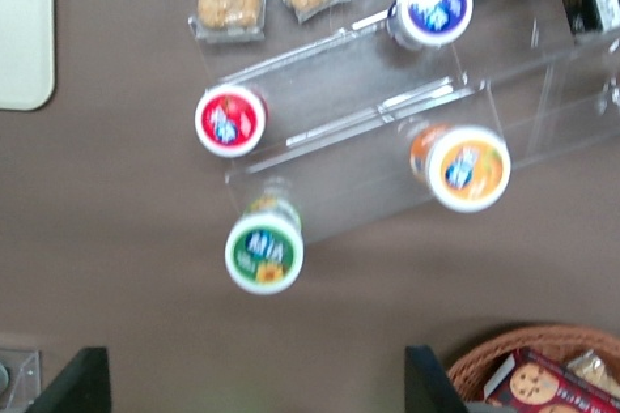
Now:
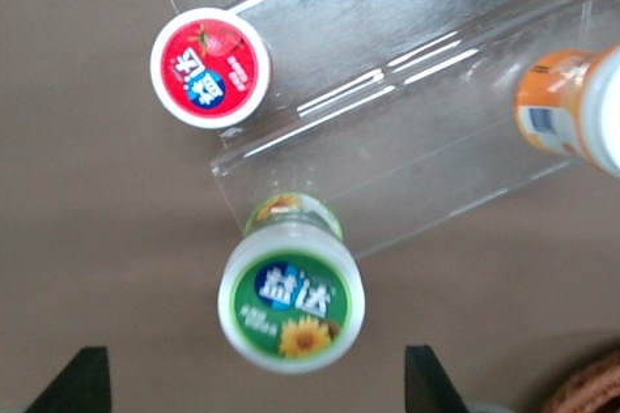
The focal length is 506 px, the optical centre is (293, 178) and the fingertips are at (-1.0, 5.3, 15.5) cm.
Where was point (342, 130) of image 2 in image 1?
[306, 162]
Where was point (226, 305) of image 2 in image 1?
[229, 253]
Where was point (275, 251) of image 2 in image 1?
[258, 225]
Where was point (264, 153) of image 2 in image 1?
[259, 173]
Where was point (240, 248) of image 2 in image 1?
[238, 223]
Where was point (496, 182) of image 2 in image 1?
[398, 201]
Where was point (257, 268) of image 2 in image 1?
[247, 233]
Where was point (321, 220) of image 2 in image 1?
[287, 212]
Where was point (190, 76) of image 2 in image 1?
[217, 124]
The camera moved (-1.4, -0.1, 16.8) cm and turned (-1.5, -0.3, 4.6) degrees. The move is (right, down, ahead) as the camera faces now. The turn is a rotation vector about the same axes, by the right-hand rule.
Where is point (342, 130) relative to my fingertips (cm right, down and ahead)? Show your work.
In image 1: (306, 162)
Lens distortion: small
Without the rotation = (306, 162) rotated by (1.5, 0.3, -4.6) degrees = (307, 148)
Disparity in x = 307 - 342 = -35 px
Pixels from centre = 307 - 293 = 14 px
Depth = (focal length * move right - pixels from centre * move ahead) / disparity = (506 * (-1.4) - 14 * 16.8) / (-35) = (-708.4 - 235.2) / (-35) = -943.6 / (-35) = 27.0 cm
Right of the camera = (x - centre x) * depth / focal length = (342 - 293) * 27.0 / 506 = 2.6 cm
Down from the camera = (y - centre y) * depth / focal length = (130 - 178) * 27.0 / 506 = -2.6 cm
From the fingertips = (right, down, depth) - fingertips = (2.6, -2.6, 27.0) - (-1.0, 5.3, 15.5) = (3.6, -7.9, 11.5) cm
Between the fingers? no
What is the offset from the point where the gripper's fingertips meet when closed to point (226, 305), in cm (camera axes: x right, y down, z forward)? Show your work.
In image 1: (229, 253)
Lens distortion: small
Without the rotation = (229, 253) rotated by (1.5, 0.3, -4.6) degrees = (238, 244)
Disparity in y = 244 - 305 = -61 px
Pixels from centre = 244 - 178 = 66 px
Depth = (focal length * move down - pixels from centre * move ahead) / disparity = (506 * (-0.1) - 66 * 16.8) / (-61) = (-50.6 - 1108.8) / (-61) = -1159.4 / (-61) = 19.0 cm
Right of the camera = (x - centre x) * depth / focal length = (226 - 293) * 19.0 / 506 = -2.5 cm
Down from the camera = (y - centre y) * depth / focal length = (305 - 178) * 19.0 / 506 = 4.8 cm
From the fingertips = (right, down, depth) - fingertips = (-2.5, 4.8, 19.0) - (-1.0, 5.3, 15.5) = (-1.5, -0.5, 3.5) cm
Between the fingers? no
